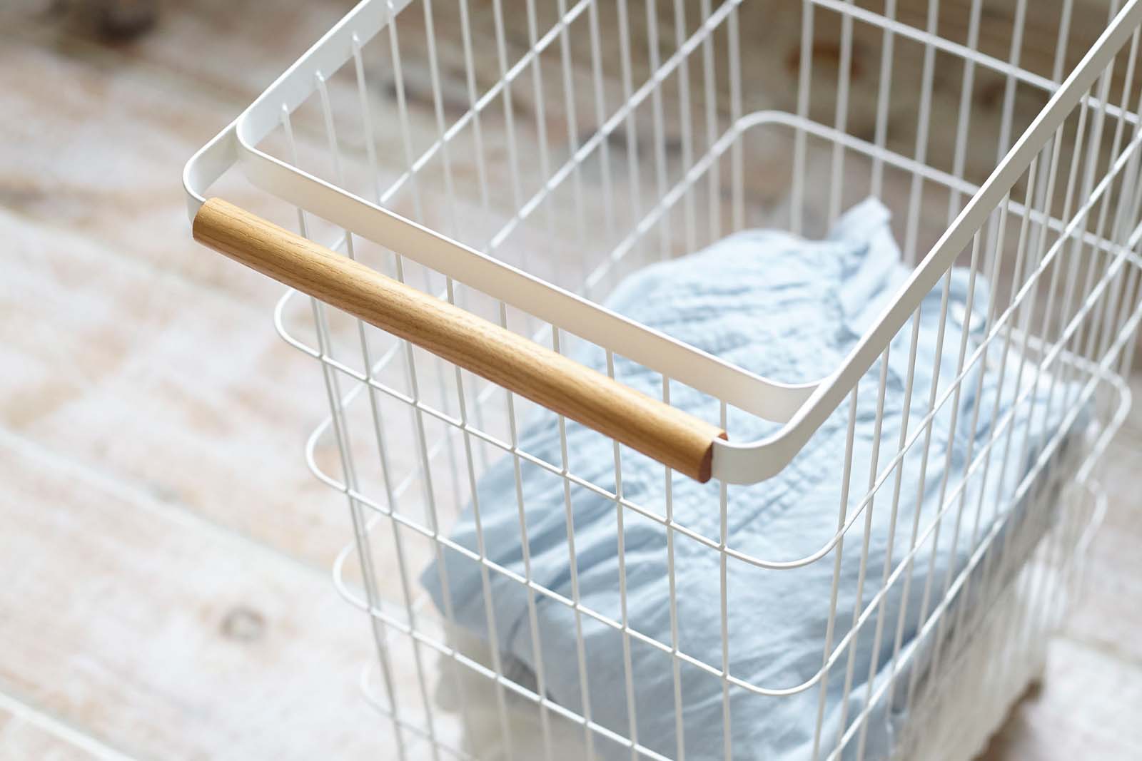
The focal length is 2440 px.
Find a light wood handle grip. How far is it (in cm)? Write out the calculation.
Location: (464, 340)
Edges: (194, 217), (711, 454)
Apparent size = sqrt((711 - 194)^2 + (454 - 217)^2) = 569 px
True size ≈ 19.0 cm
Distance from the camera = focal length * true size / apparent size = 2440 * 19.0 / 569 = 81.5 cm
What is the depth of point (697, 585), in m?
0.986
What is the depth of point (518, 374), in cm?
80.7
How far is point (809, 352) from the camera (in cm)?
106.5
